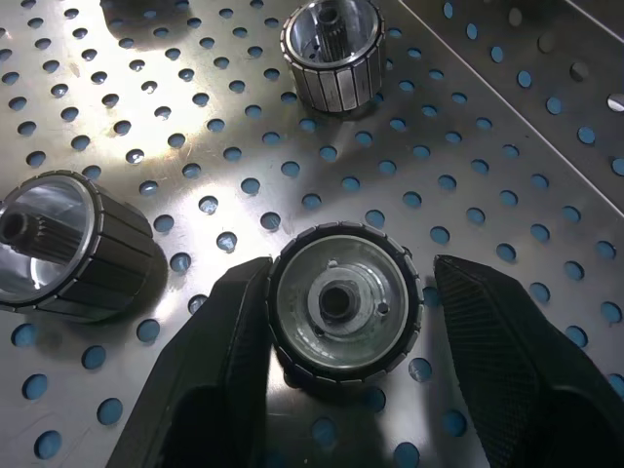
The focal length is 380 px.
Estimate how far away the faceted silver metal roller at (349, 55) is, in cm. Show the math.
Physical size ≈ 3.3 cm
Opposite edges: (285, 57), (385, 54)
Size in pixels = √((385 - 285)² + (57 - 54)²) = 100 px
Distance from the camera = focal length · physical size / size in pixels = 380 · 3.3 / 100 = 12.5 cm
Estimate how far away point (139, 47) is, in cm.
15.3
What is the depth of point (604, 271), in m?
0.11
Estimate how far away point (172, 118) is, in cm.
13.7
